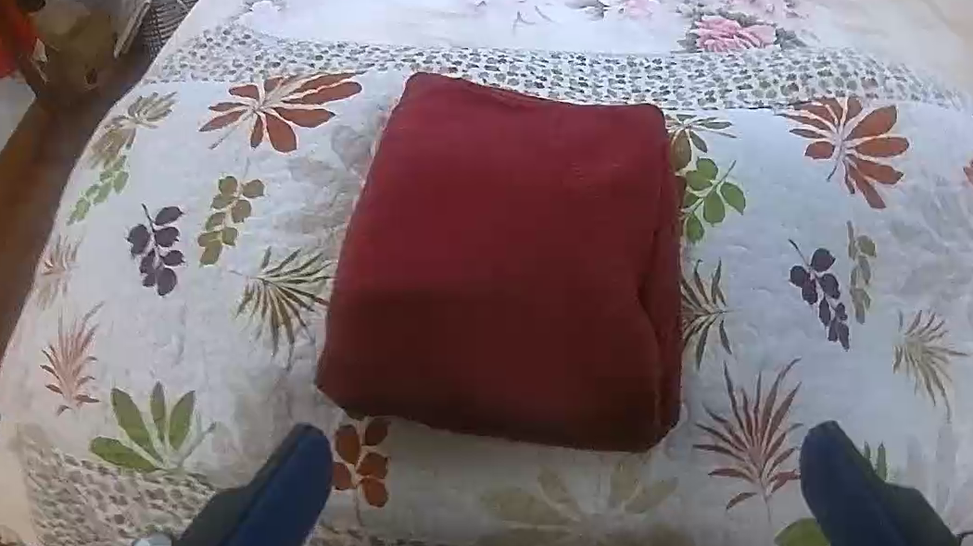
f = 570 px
Input: the dark red fleecy small garment at (x=509, y=278) how wide
Options: 103.8 centimetres | 49.0 centimetres | 220.0 centimetres | 23.1 centimetres
Output: 23.1 centimetres
Input: Need depth of the dark red fleecy small garment at (x=509, y=278) from the camera.
Options: 17.9 centimetres | 73.4 centimetres | 36.3 centimetres
Output: 36.3 centimetres
Input: Depth reading at the white quilt at (x=895, y=269)?
Options: 49.2 centimetres | 89.7 centimetres
Output: 49.2 centimetres
